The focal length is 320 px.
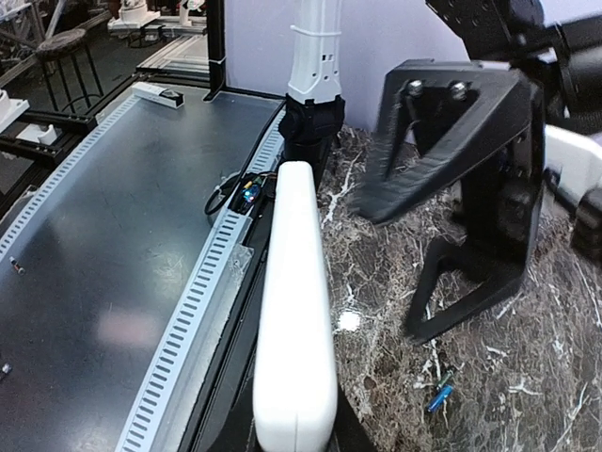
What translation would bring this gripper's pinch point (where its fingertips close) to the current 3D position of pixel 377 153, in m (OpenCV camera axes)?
(0.031, -0.079, 0.020)

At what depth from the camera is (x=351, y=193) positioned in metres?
0.533

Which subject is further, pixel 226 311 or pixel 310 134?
pixel 310 134

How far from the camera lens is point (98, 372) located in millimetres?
316

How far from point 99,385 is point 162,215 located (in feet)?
0.869

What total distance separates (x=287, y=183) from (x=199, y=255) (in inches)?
13.05

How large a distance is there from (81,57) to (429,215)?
2.831 meters

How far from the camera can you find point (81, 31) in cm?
129.4

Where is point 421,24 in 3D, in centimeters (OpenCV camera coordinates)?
(23.8, -37.1, 48.1)

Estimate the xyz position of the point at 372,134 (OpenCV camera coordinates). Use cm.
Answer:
(16.8, -19.5, 64.6)

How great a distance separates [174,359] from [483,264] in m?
0.336

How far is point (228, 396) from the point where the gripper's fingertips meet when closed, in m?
0.280

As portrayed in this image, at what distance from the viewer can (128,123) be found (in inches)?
23.70

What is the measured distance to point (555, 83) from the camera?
142 mm

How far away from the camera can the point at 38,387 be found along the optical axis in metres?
0.287

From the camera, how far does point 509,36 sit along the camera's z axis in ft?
0.441

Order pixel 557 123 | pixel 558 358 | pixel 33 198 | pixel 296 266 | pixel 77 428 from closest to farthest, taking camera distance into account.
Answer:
pixel 296 266 → pixel 557 123 → pixel 77 428 → pixel 558 358 → pixel 33 198

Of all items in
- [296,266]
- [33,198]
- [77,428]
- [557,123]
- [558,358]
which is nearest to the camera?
[296,266]

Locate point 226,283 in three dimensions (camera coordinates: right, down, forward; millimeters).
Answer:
(-86, 74, 410)

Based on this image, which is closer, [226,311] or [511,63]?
[511,63]

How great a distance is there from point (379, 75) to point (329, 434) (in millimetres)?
657

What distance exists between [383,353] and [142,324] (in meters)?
0.304

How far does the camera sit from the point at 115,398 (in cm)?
30.1

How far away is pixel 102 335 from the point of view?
0.345 metres

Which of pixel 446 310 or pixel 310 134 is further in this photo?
pixel 310 134

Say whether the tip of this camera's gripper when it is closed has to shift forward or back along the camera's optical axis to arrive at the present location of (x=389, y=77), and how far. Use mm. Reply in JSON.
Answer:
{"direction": "forward", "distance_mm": 35}

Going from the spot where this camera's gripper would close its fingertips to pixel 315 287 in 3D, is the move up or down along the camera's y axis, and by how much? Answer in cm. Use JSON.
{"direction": "up", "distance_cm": 3.7}
